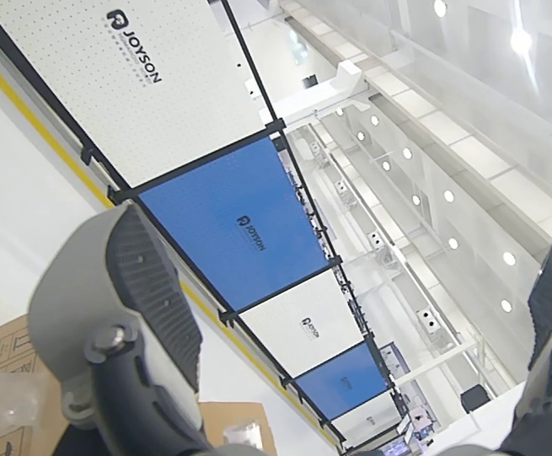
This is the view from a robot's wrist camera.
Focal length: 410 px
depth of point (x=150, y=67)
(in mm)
2280 mm
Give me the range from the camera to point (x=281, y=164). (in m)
2.945 m
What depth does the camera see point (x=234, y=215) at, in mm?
3159 mm
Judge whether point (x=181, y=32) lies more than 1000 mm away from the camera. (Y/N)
Y
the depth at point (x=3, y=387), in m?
0.386 m
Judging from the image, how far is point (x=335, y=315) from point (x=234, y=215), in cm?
183.1 cm
